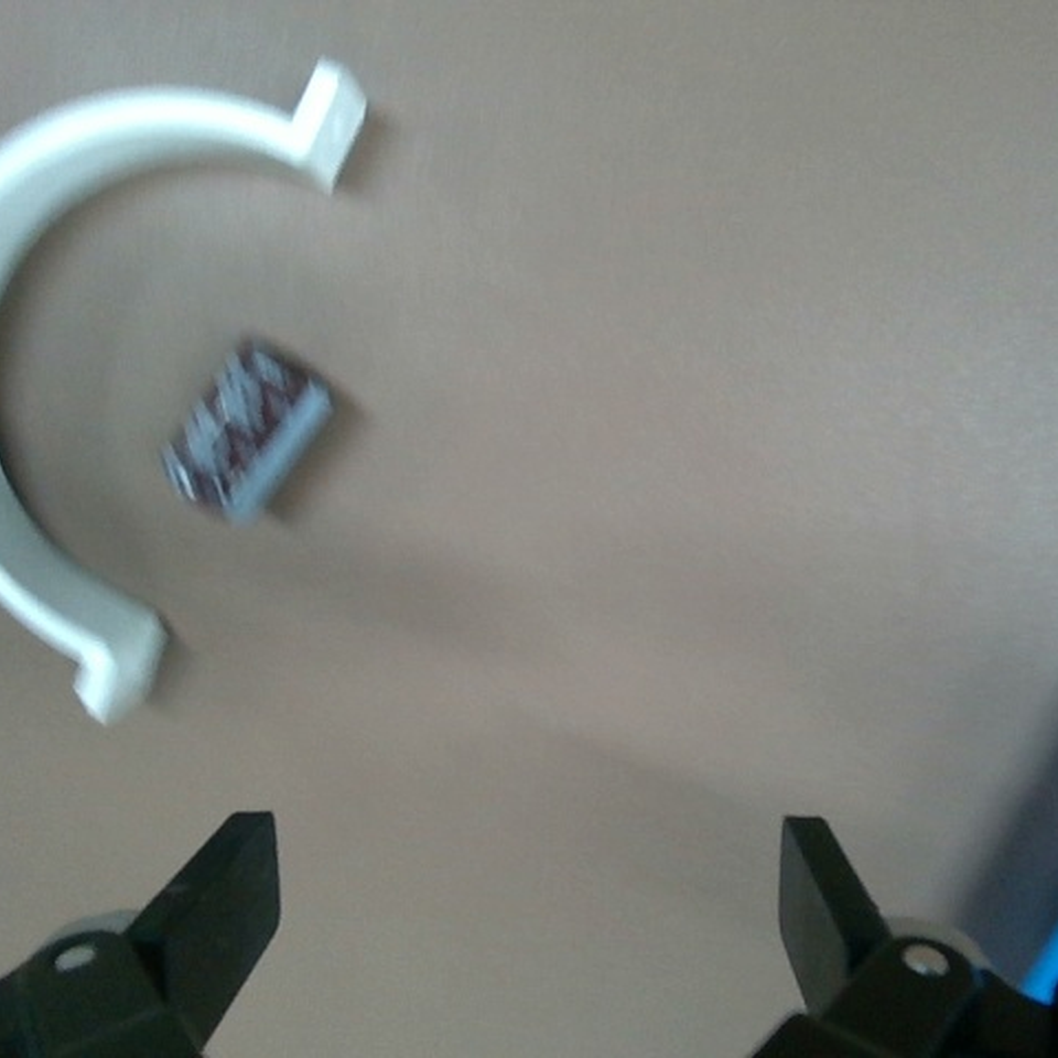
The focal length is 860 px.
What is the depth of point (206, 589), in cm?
27.6
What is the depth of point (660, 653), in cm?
27.6
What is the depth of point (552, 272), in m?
0.26
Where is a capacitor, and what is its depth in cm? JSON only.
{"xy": [247, 430], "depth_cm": 23.7}
